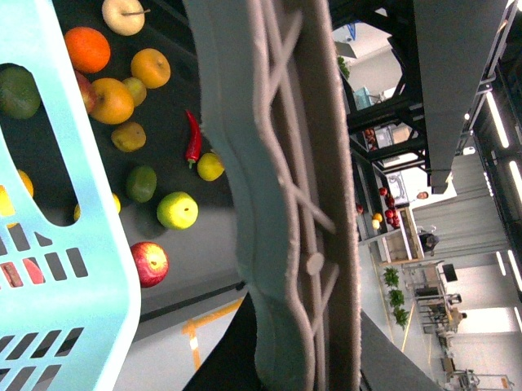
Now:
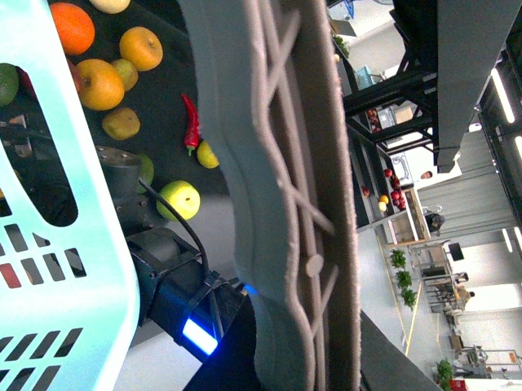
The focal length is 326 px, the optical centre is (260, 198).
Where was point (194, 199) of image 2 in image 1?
[192, 210]
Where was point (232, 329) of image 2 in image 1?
on the gripper
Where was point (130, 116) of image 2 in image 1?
[138, 130]
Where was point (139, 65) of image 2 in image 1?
[148, 83]
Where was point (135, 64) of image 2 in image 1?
[145, 82]
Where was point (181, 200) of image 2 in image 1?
[180, 210]
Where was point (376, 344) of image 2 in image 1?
on the gripper
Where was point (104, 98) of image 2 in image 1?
[115, 113]
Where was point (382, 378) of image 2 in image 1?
on the gripper
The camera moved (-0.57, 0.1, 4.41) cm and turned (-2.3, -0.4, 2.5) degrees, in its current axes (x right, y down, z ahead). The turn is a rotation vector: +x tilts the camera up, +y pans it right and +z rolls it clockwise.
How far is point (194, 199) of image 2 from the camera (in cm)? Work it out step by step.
Same point in image 1: (192, 210)
Lens distortion: small
Corrected for the turn = (192, 210) rotated by (2.3, 0.4, -2.5) degrees = (195, 200)
Disparity in x = 195 - 194 = 1 px, too small to triangulate
Estimated depth ≈ 62.5 cm
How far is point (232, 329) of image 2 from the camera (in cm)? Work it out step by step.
Same point in image 1: it moves with the camera, so can't triangulate
Estimated depth ≈ 7.1 cm
